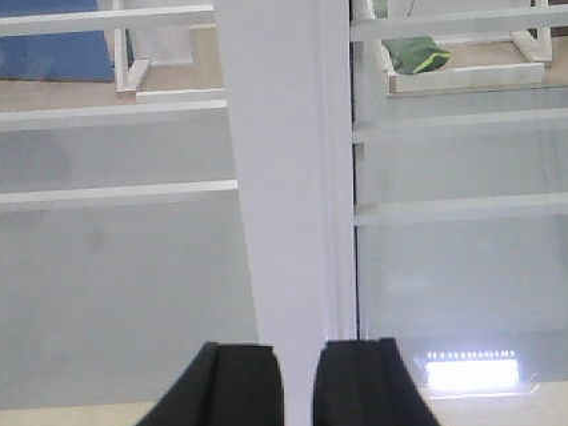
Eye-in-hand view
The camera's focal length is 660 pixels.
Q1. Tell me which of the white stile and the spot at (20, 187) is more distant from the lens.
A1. spot at (20, 187)

